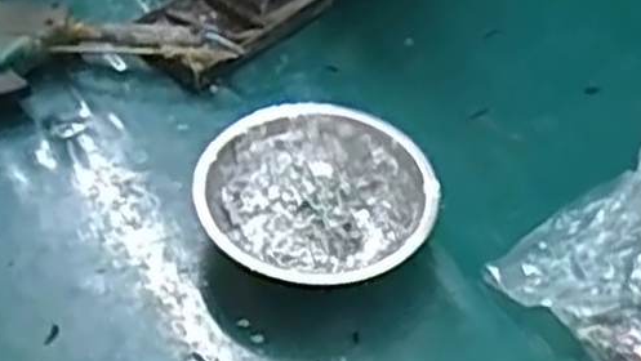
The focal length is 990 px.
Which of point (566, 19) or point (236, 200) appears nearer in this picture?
point (236, 200)

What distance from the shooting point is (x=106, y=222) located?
56.6cm

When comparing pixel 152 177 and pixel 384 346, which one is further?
pixel 152 177

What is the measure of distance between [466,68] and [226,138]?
0.18 metres

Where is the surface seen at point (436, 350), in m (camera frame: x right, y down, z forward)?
(0.061, 0.089, 0.516)

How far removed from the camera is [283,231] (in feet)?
1.83

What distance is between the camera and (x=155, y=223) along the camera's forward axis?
0.57 metres

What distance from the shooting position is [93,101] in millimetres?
637

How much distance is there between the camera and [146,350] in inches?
20.08

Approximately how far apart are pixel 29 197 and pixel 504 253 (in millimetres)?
277

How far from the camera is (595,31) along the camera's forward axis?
27.57 inches

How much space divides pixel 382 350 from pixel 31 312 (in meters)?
0.19

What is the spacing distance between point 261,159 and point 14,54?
0.18 meters

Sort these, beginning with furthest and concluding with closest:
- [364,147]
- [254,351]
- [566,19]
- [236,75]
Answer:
[566,19] > [236,75] > [364,147] > [254,351]

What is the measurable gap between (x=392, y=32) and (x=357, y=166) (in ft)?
0.44

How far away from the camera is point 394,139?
1.863ft

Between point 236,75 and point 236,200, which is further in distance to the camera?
point 236,75

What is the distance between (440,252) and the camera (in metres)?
0.56

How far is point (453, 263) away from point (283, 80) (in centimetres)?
17.5

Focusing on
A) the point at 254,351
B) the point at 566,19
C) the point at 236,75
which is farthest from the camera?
the point at 566,19

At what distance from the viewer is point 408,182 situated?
0.56 m

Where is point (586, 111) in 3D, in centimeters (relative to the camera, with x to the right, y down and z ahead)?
(17.1, -4.4, 63.8)

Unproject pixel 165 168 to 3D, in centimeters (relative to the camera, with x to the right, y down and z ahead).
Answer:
(-9.3, -0.7, 59.6)
